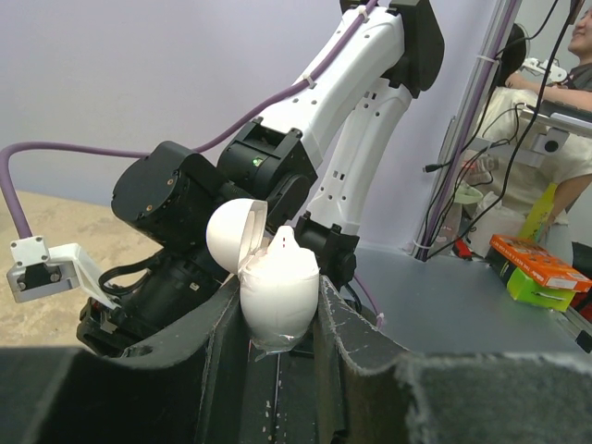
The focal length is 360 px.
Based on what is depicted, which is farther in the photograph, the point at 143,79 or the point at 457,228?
the point at 457,228

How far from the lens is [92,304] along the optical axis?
10.47 inches

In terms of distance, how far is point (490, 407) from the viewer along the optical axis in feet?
0.100

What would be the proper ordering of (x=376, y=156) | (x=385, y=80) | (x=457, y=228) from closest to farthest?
(x=385, y=80) < (x=376, y=156) < (x=457, y=228)

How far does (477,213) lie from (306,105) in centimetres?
64.4

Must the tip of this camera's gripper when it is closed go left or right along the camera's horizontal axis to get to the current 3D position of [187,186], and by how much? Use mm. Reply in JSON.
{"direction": "left", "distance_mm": 70}

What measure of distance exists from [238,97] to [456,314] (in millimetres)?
563

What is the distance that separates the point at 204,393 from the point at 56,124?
2.733 ft

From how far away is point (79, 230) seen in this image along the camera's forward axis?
24.68 inches

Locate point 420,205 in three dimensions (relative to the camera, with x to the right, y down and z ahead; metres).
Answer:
(0.258, -0.042, 0.784)

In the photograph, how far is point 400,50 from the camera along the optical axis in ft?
1.264

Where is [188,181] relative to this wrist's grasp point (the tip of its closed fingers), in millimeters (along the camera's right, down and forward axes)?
(-70, -54, 98)

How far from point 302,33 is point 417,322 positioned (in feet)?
1.771

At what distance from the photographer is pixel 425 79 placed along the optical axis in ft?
1.371

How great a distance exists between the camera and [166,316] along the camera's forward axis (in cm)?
27.5

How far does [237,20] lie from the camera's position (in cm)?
64.2

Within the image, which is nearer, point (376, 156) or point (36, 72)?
point (376, 156)

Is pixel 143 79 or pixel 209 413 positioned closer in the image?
pixel 209 413

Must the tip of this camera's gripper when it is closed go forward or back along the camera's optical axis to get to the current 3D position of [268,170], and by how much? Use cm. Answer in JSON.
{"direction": "forward", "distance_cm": 14.6}

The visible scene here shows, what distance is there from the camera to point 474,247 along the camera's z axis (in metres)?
0.861

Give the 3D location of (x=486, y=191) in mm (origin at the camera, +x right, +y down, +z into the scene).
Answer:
(425, -76, 827)

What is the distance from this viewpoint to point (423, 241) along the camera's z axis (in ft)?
2.601

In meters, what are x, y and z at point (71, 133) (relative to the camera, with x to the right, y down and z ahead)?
(-0.465, -0.184, 0.720)

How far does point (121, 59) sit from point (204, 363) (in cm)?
75.7

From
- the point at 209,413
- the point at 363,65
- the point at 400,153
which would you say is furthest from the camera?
the point at 400,153

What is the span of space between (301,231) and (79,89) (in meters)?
0.553

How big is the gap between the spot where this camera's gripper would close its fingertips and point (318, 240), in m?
0.308
